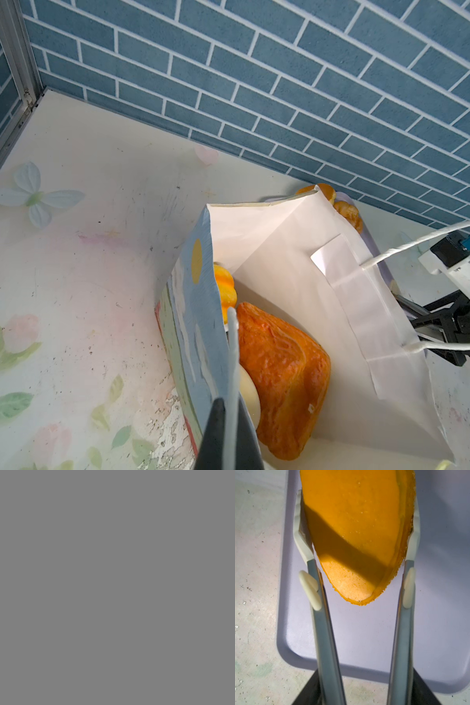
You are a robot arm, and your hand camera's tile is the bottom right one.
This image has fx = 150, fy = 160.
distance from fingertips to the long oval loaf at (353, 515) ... 10 cm
